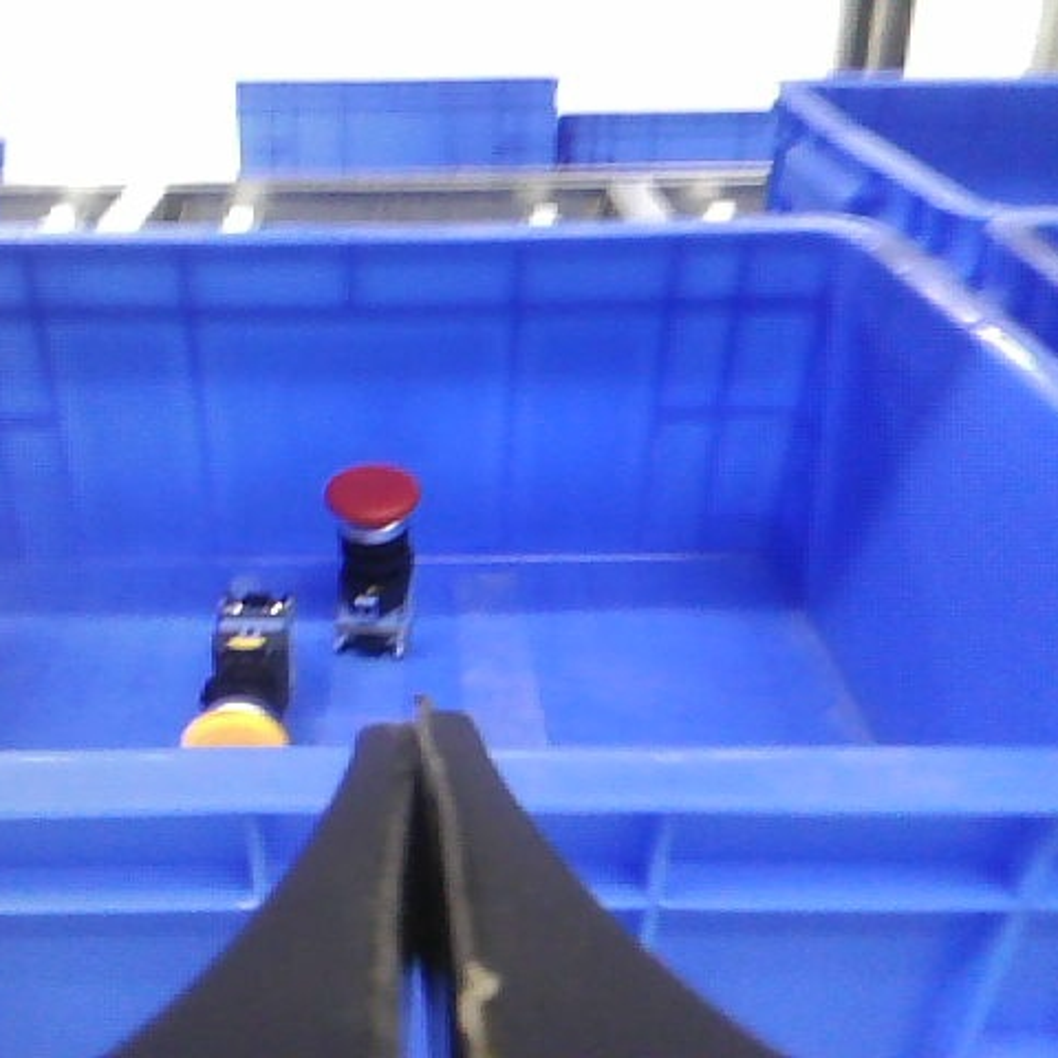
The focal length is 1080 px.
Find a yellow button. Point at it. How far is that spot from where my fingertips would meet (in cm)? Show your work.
Where the fingertips would meet: pixel (424, 801), depth: about 11.7 cm
Yellow button: pixel (239, 724), depth: about 38.5 cm
Forward = object depth - fingertip depth = 38.5 - 11.7 = 26.8 cm
Right of the fingertips: about -5.9 cm
Down from the fingertips: about 4.6 cm
Straight-line distance = sqrt(forward^2 + right^2 + down^2) = sqrt(26.8^2 + (-5.9)^2 + 4.6^2) = 27.8 cm
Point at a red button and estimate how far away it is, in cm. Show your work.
Location: (371, 499)
Edges: (325, 497), (419, 497)
Span in the image = 419 - 325 = 94 px
Real span: about 3.8 cm
Distance = focal length * real span / span in the image = 1080 * 3.8 / 94 = 43.7 cm
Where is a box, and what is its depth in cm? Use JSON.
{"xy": [294, 783], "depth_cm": 17.8}
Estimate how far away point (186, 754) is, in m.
0.183
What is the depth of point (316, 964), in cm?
7.1
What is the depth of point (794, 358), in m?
0.463
